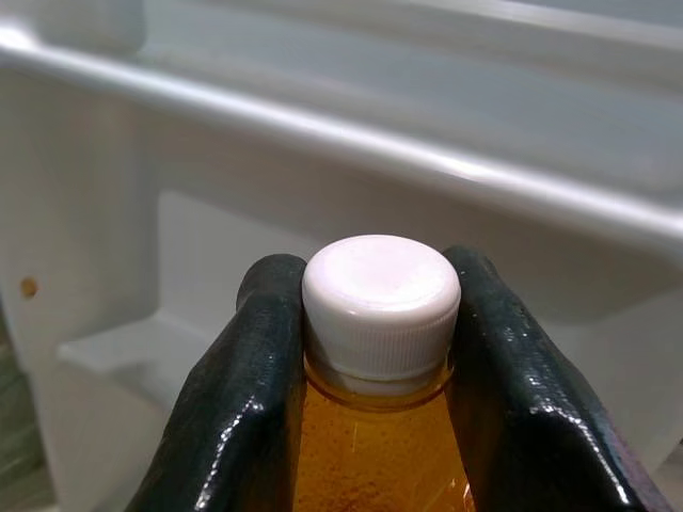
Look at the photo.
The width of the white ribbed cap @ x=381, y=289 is 2.5 cm.
